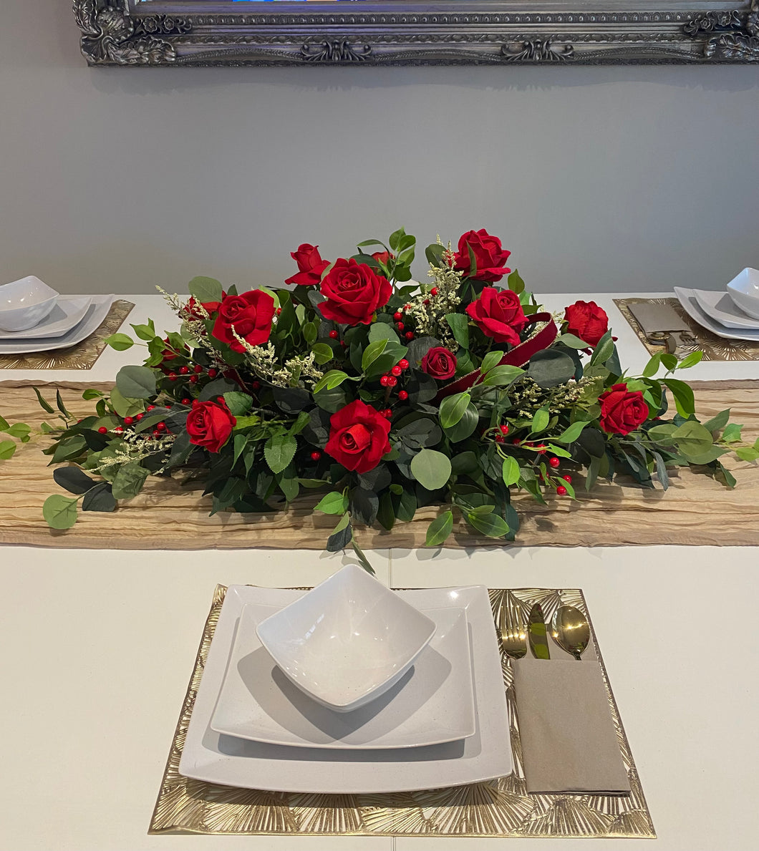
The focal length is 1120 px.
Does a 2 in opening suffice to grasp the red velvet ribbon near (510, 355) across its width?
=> yes
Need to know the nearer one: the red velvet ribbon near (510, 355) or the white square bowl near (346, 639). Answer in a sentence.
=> Of the red velvet ribbon near (510, 355) and the white square bowl near (346, 639), the shallower in depth is the white square bowl.
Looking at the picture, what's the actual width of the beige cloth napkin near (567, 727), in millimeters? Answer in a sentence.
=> Side to side, the width of the beige cloth napkin near (567, 727) is about 87 mm.
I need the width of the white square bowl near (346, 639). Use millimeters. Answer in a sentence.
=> From the image, the width of the white square bowl near (346, 639) is estimated at 134 mm.
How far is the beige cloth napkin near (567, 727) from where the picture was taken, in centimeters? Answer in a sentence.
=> The estimated depth of the beige cloth napkin near (567, 727) from the camera is 106 cm.
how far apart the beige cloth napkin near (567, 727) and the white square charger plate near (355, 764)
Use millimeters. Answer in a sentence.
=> A string stretched from the beige cloth napkin near (567, 727) to the white square charger plate near (355, 764) would measure 205 mm.
